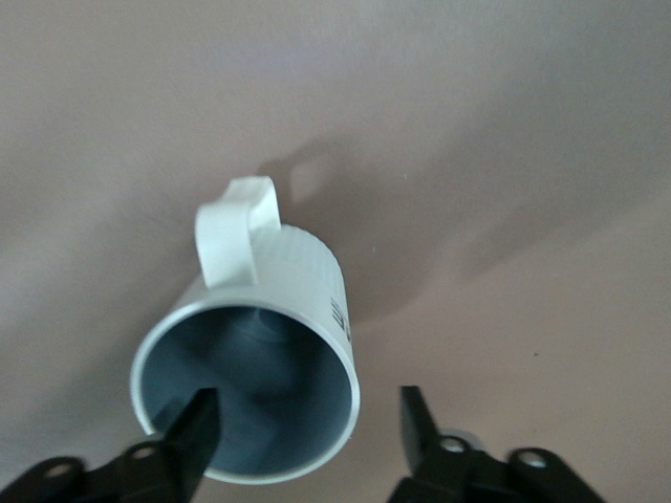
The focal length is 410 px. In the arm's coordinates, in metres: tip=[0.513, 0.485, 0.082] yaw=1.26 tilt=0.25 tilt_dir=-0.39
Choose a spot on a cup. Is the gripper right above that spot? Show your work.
Cup: at (268, 362)
Going straight down, the gripper lands at: (316, 349)
Gap right in the image ≈ -0.025 m
Gap up in the image ≈ -0.008 m
Image right, in the arm's axes = (cos(yaw), sin(yaw)) = (cos(1.26), sin(1.26)) = (0.306, 0.952)
Image up, in the arm's axes = (-sin(yaw), cos(yaw)) = (-0.952, 0.306)
Move = gap right · image right + gap up · image up = -0.025 · (0.306, 0.952) + (-0.008) · (-0.952, 0.306) = (0.000, -0.026) m
New position = tip + move = (0.513, 0.485) + (0.000, -0.026) = (0.513, 0.459) m
Distance to move = √(0.000² + (-0.026)²) = 0.026 m
Lined up (within 0.02 m)? 0.026 ≥ 0.02, so no
